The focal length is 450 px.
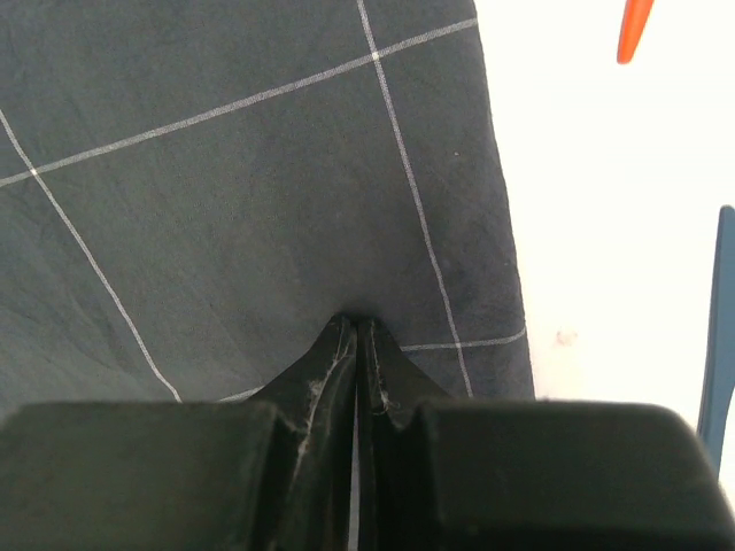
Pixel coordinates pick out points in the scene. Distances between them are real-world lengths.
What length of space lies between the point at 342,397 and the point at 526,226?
84 mm

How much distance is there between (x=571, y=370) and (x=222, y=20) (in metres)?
0.154

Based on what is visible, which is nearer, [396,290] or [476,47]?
[476,47]

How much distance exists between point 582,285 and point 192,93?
132 mm

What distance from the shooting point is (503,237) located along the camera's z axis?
13.8cm

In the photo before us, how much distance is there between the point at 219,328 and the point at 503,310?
98 mm

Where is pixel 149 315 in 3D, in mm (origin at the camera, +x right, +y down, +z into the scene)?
(-76, 15, 158)

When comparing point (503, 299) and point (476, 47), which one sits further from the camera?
point (503, 299)

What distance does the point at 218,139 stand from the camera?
13.1 cm

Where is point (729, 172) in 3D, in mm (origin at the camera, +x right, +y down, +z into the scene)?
(107, -29, 130)

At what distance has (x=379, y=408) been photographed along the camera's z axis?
2.95 inches

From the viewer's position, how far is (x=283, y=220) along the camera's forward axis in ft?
0.459

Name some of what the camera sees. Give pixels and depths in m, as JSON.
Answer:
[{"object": "cloth", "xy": [230, 195], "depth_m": 0.138}]

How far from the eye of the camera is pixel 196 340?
0.530 feet

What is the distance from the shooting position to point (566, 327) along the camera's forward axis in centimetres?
15.1

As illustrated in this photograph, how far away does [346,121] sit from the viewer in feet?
0.415

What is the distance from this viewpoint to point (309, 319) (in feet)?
0.504

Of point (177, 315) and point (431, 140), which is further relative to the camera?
point (177, 315)
